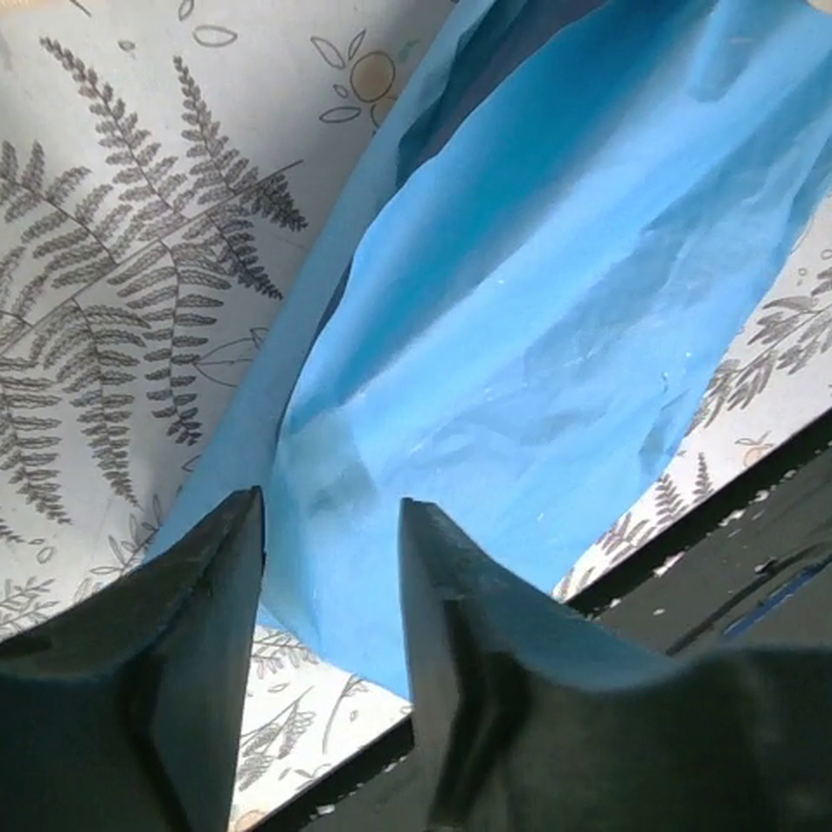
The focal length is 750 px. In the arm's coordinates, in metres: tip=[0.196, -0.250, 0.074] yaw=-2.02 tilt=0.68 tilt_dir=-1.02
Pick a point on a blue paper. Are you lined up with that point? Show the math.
Blue paper: at (571, 252)
Where the gripper would land if it went straight down: (311, 496)
Error right in the image ≈ 0.057 m
Error up in the image ≈ 0.050 m
Image right, in the arm's axes = (cos(yaw), sin(yaw)) = (cos(-2.02), sin(-2.02)) = (-0.434, -0.901)
Image up, in the arm's axes = (-sin(yaw), cos(yaw)) = (0.901, -0.434)
Move = error right × image right + error up × image up = 0.057 × (-0.434, -0.901) + 0.050 × (0.901, -0.434) = (0.020, -0.073) m
Target = tip + move = (0.196, -0.250) + (0.020, -0.073) = (0.216, -0.323) m
Length of the move = √(0.020² + (-0.073)²) = 0.076 m
Lined up (within 0.02 m)? 0.076 ≥ 0.02, so no
